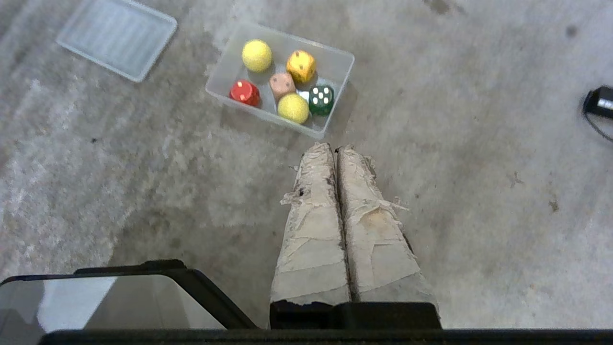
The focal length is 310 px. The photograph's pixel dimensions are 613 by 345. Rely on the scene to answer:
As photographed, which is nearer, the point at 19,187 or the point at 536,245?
the point at 536,245

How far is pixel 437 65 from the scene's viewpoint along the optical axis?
2.215 feet

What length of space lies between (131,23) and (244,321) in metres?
0.778

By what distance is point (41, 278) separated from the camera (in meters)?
0.407

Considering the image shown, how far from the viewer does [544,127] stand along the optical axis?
2.063 ft

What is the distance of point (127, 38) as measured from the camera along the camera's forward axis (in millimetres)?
773

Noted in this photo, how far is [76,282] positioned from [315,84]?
1.796 ft

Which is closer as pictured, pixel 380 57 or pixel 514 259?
pixel 514 259

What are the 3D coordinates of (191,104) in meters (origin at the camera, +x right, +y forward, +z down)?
(-0.266, 0.718, -0.164)

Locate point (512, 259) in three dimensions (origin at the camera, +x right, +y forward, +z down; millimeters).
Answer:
(402, 586, 163)

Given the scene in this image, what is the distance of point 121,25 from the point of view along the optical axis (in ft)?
2.571

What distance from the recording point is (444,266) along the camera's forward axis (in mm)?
593

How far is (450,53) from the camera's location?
0.679 metres

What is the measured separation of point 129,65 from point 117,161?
9.60 inches

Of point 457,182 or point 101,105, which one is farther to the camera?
point 101,105

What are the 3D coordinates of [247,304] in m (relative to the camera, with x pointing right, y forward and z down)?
(-0.117, 0.619, 0.262)

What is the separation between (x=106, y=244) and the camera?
67.4cm

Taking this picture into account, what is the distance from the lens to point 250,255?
0.637m

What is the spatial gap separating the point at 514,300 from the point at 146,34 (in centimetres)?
101.0

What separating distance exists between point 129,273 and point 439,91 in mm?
662

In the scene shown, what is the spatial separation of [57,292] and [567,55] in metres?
1.016
